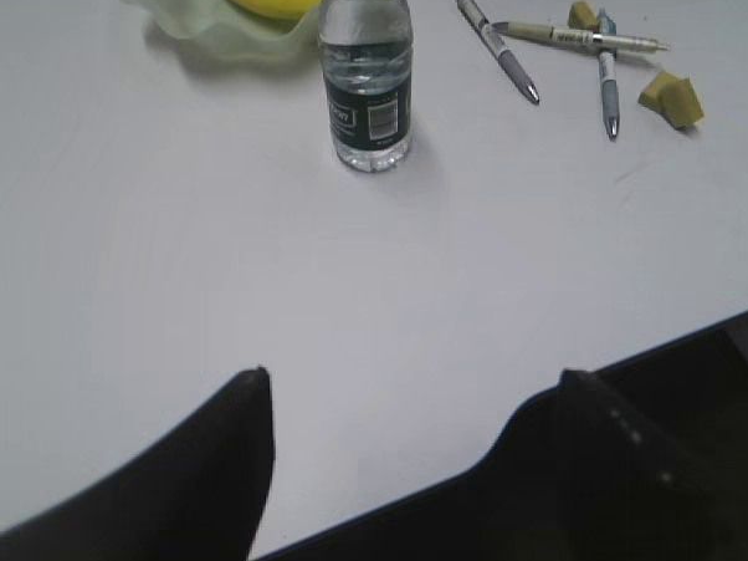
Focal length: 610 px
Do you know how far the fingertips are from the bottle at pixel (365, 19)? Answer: approx. 27.9 cm
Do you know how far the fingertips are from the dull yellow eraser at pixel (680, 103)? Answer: approx. 41.1 cm
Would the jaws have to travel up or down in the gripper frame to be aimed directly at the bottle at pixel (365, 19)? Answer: up
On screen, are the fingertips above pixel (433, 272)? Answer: no
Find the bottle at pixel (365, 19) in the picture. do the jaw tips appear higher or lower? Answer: lower
